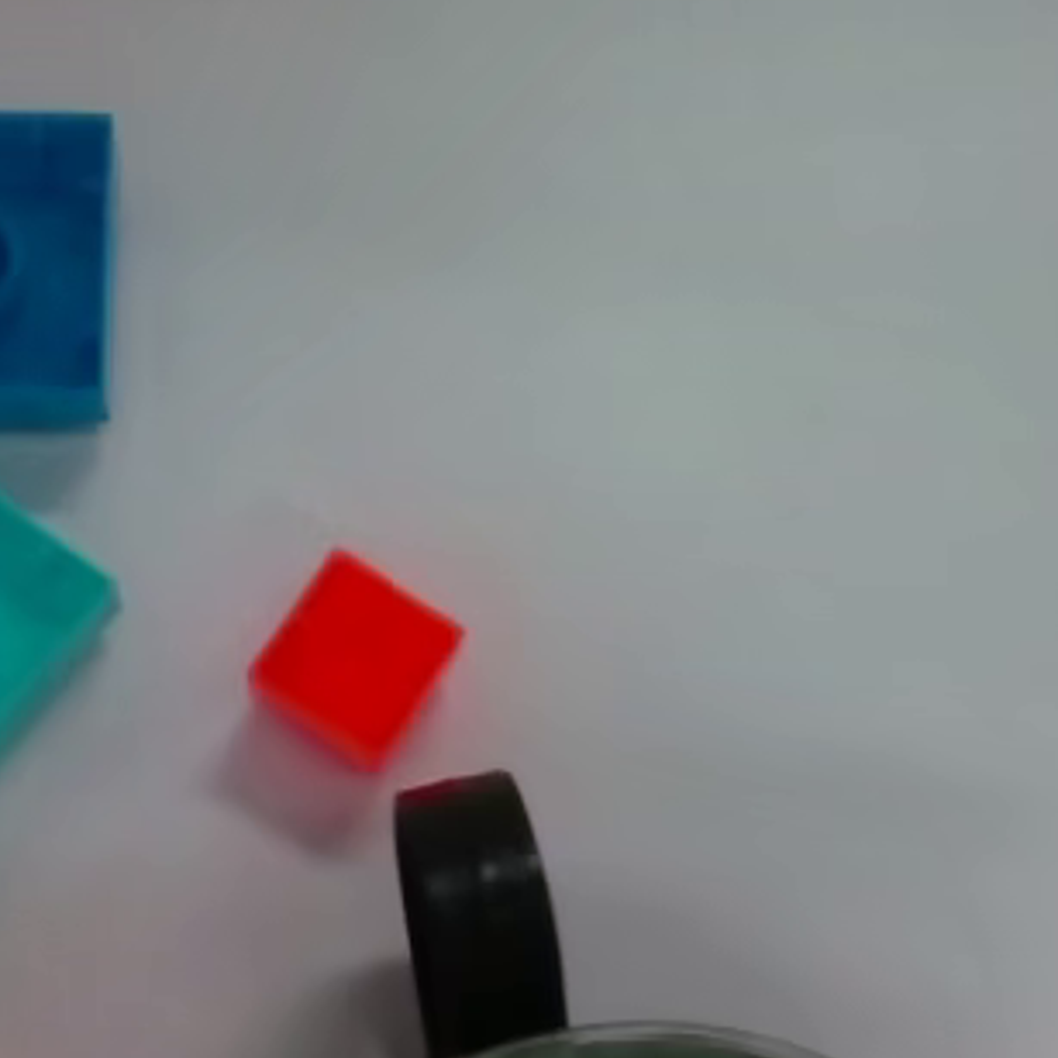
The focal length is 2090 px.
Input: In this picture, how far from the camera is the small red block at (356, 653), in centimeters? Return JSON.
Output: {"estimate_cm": 20.6}
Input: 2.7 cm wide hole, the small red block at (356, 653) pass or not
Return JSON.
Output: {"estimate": true}
